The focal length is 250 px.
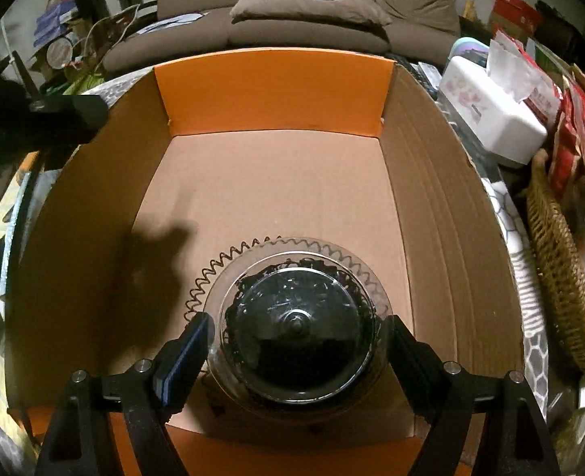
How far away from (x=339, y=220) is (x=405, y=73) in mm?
146

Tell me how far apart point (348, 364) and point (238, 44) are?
3.287 feet

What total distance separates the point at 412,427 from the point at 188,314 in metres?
0.17

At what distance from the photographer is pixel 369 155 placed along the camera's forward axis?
230 millimetres

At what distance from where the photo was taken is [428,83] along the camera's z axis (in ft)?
1.09

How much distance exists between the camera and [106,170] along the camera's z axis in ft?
0.49

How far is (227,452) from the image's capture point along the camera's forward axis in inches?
3.91

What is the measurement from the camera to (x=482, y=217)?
100 millimetres

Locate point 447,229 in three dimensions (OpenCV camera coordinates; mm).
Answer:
(94, -6, 131)

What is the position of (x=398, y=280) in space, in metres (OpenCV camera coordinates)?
(0.077, 0.031, 0.169)

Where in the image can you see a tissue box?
(494, 116)

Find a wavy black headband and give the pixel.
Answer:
(222,262)

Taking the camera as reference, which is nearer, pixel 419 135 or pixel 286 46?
pixel 419 135

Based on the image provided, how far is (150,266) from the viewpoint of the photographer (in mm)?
172

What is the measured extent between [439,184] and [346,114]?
128 mm

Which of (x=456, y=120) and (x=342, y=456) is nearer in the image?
(x=342, y=456)

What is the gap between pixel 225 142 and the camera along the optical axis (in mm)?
238

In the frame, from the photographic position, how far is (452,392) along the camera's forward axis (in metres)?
0.05

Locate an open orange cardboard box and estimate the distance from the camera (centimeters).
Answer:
[271,92], 20.7 centimeters

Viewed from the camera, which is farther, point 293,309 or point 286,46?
point 286,46
